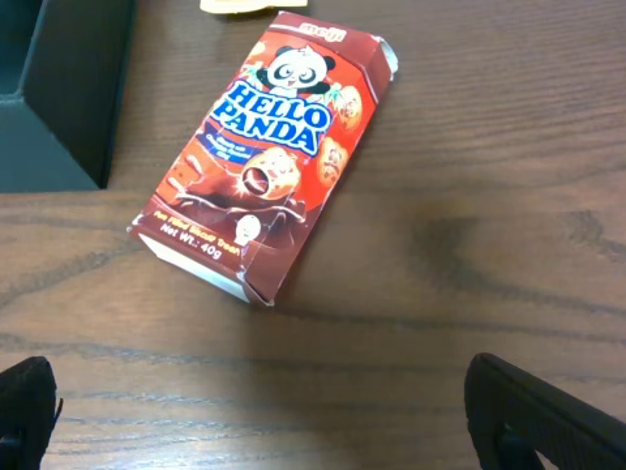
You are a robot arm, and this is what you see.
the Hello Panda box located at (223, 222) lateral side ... left
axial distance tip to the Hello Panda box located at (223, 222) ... 0.091 metres
